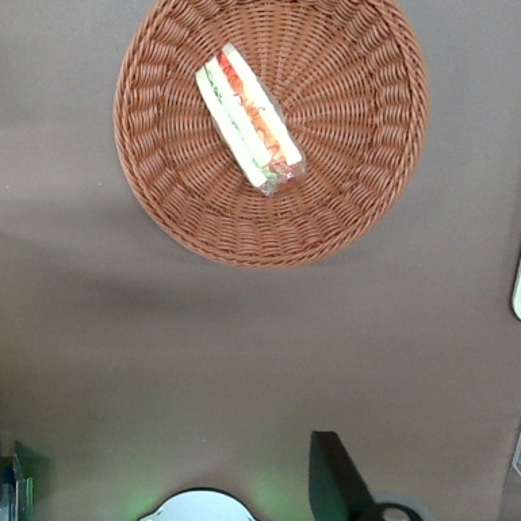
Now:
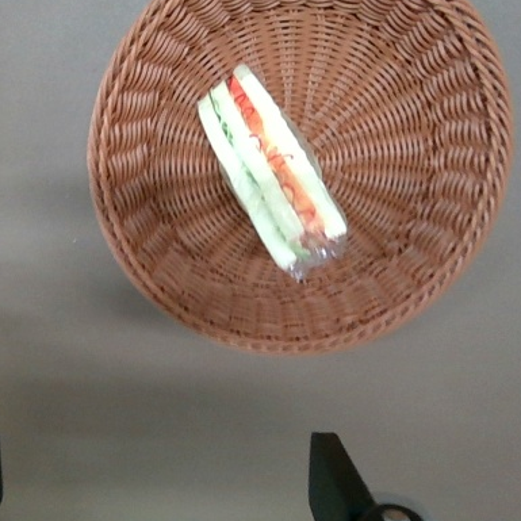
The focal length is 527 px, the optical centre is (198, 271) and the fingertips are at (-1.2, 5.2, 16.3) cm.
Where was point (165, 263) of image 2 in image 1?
[171, 198]
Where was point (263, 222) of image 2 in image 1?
[243, 155]
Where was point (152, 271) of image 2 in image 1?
[161, 203]
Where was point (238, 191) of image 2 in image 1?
[225, 135]
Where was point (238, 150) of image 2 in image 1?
[225, 106]
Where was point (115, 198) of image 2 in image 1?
[133, 145]
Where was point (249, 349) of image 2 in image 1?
[235, 264]
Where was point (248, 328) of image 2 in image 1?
[234, 247]
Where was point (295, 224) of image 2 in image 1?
[265, 155]
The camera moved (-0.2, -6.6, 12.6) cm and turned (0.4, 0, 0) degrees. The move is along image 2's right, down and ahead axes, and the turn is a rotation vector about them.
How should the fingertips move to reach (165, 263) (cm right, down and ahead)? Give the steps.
Same point in image 1: (171, 198)
Lens distortion: small
Corrected for the turn = (171, 198) rotated by (-0.4, 0, 0) degrees = (171, 202)
Parallax in y = 202 - 263 = -61 px
Pixels from centre = 202 - 271 = -69 px
Depth = (focal length · move down - pixels from centre · move ahead) / parallax = (527 · (-6.6) - (-69) · 12.6) / (-61) = (-3478.2 - (-869.4)) / (-61) = -2608.8 / (-61) = 42.8 cm
Right of the camera = (x - centre x) · depth / focal length = (165 - 198) · 42.8 / 527 = -2.7 cm
Down from the camera = (y - centre y) · depth / focal length = (263 - 271) · 42.8 / 527 = -0.6 cm
From the fingertips = (right, down, depth) - fingertips = (-2.7, -0.6, 42.8) - (-1.2, 5.2, 16.3) = (-1.5, -5.8, 26.5) cm
Would closing now pinch that exact spot? no
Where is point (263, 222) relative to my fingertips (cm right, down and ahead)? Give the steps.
Same point in image 1: (243, 155)
Lens distortion: small
Corrected for the turn = (243, 155) rotated by (-0.4, 0, 0) degrees = (243, 159)
Parallax in y = 159 - 222 = -63 px
Pixels from centre = 159 - 271 = -112 px
Depth = (focal length · move down - pixels from centre · move ahead) / parallax = (527 · (-6.6) - (-112) · 12.6) / (-63) = (-3478.2 - (-1411.2)) / (-63) = -2067 / (-63) = 32.8 cm
Right of the camera = (x - centre x) · depth / focal length = (263 - 198) · 32.8 / 527 = 4.0 cm
Down from the camera = (y - centre y) · depth / focal length = (222 - 271) · 32.8 / 527 = -3.0 cm
From the fingertips = (right, down, depth) - fingertips = (4.0, -3.0, 32.8) - (-1.2, 5.2, 16.3) = (5.2, -8.2, 16.5) cm
Would closing now pinch that exact spot? no
